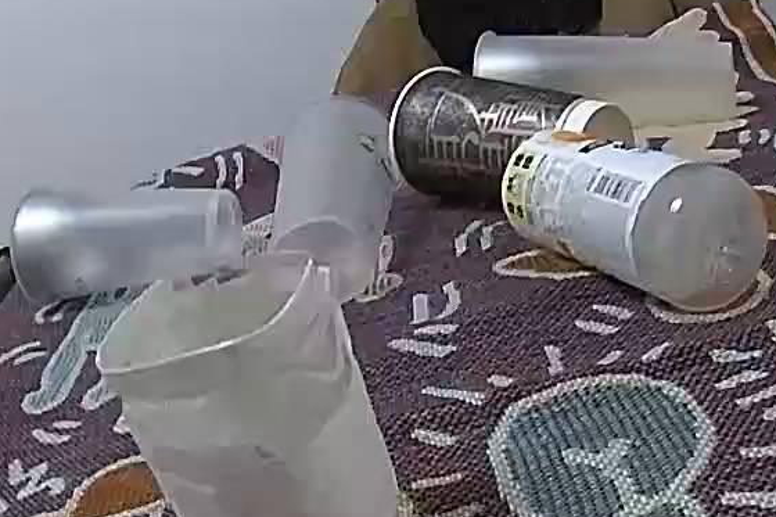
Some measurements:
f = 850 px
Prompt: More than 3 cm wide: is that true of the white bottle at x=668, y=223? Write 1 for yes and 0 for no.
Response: 1

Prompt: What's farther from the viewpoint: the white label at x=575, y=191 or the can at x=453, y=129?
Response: the can

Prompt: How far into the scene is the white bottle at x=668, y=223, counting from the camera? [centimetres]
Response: around 33.7 cm

